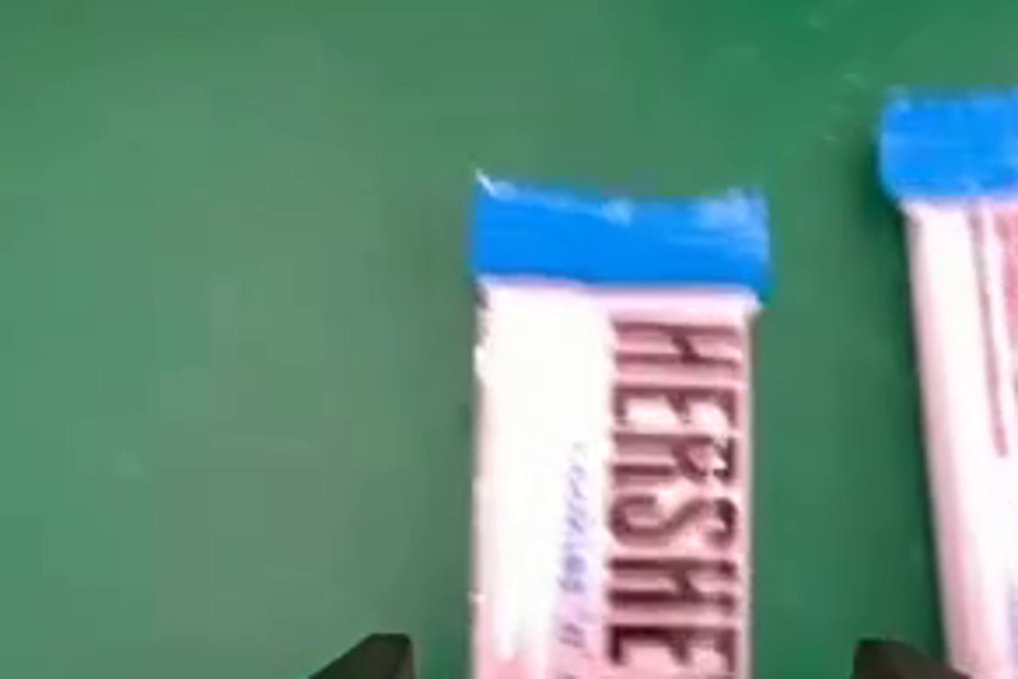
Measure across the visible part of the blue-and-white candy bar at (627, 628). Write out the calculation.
Real size: about 2.8 cm
Opposite edges: (474, 628), (750, 628)
Apparent size = 750 - 474 = 276 px
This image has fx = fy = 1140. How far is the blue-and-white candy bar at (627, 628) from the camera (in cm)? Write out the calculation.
Depth = focal length * real size / apparent size = 1140 * 2.8 / 276 = 11.6 cm
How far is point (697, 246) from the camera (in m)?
0.13
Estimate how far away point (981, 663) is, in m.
0.12
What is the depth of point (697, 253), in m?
0.12
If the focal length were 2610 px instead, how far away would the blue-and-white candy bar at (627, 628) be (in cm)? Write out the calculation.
Depth = focal length * real size / apparent size = 2610 * 2.8 / 276 = 26.5 cm
